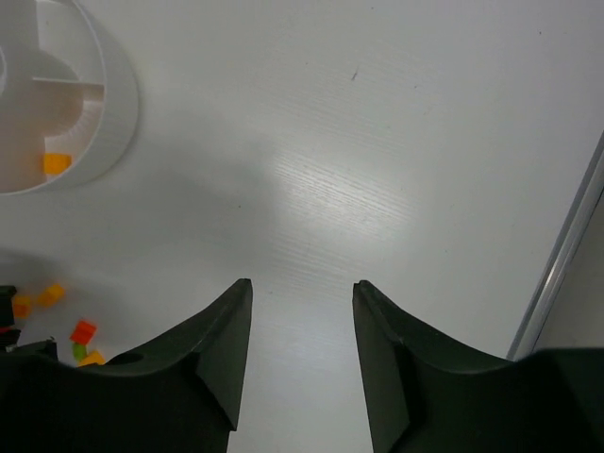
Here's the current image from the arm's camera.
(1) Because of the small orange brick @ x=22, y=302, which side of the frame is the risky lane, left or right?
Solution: left
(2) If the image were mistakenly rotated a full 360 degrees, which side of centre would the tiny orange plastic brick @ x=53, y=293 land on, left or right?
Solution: left
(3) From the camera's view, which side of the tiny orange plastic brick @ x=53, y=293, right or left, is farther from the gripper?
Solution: left
